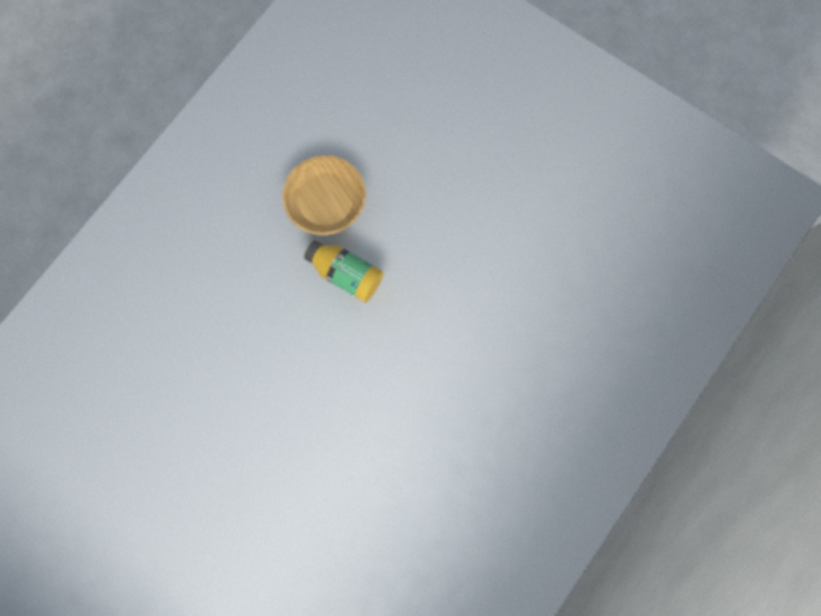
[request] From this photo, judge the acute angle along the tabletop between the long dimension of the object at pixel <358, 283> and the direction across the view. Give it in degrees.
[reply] 31
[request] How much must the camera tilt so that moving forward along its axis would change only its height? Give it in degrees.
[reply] 12
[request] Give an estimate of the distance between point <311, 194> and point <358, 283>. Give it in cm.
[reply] 16.0
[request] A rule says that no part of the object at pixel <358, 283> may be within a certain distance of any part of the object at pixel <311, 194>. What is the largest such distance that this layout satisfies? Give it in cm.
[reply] 0.9
